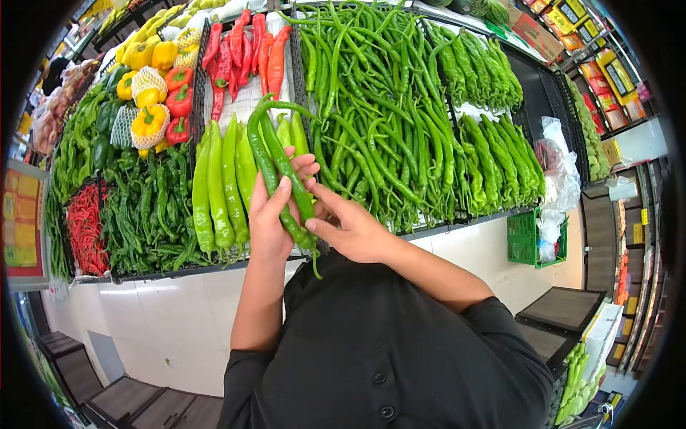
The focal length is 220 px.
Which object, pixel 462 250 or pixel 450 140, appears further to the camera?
pixel 462 250

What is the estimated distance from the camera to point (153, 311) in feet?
4.025

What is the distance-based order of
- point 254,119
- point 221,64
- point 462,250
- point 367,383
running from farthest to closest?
1. point 462,250
2. point 221,64
3. point 254,119
4. point 367,383

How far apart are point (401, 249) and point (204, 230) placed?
0.365 meters

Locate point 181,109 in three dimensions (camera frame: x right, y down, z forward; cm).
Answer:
(-40.5, -28.4, 40.0)

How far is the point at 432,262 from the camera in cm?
28.8

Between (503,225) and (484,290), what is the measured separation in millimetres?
1781

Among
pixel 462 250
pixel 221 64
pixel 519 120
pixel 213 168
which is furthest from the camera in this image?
pixel 462 250

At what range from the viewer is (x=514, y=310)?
1662 millimetres

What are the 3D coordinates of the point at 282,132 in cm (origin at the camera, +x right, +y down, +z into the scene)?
(-12.3, -18.9, 43.3)

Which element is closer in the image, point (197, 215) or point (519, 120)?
point (197, 215)

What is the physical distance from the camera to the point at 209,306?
1.298 metres

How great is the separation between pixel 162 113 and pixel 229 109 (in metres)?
0.197

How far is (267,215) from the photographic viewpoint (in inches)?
9.67

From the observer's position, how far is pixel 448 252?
5.078ft

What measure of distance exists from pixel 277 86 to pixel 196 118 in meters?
0.228

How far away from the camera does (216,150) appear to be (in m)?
0.372

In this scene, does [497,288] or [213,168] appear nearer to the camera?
[213,168]

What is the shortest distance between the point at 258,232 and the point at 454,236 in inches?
63.59

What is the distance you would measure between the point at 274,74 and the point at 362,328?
0.580 m

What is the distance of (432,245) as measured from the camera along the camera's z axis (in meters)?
1.501

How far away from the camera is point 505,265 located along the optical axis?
5.195ft

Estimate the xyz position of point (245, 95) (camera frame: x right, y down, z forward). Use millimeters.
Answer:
(-264, -350, 502)
